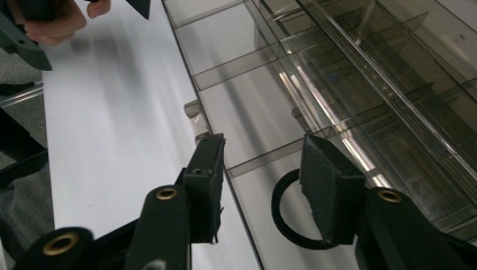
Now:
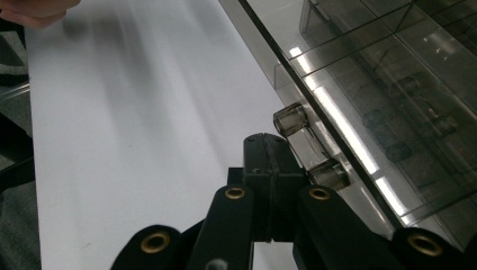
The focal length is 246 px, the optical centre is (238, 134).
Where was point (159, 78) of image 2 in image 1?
[146, 83]
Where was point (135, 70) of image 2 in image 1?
[128, 77]
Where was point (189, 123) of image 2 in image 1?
[169, 117]
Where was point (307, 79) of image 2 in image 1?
hidden
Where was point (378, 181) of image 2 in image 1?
hidden
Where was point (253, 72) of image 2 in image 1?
hidden
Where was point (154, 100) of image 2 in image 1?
[142, 100]
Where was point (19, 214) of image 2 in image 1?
[29, 196]
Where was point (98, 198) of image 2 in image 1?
[98, 173]
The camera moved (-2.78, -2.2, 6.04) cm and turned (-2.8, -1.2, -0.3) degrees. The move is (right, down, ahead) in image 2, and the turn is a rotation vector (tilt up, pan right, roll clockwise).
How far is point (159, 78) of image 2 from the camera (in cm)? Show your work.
Match in image 1: (146, 83)
Lens distortion: small
Corrected for the turn = (146, 83) rotated by (2.8, 1.2, 0.3) degrees = (151, 70)
Shift in x = 151 - 159 = -8 px, too small to triangulate
Estimated depth ≈ 21.7 cm
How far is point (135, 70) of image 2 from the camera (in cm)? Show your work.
Match in image 1: (128, 77)
Lens distortion: small
Corrected for the turn = (128, 77) rotated by (2.8, 1.2, 0.3) degrees = (133, 64)
Shift in y = 64 - 70 = -6 px, too small to triangulate
Estimated depth ≈ 22.3 cm
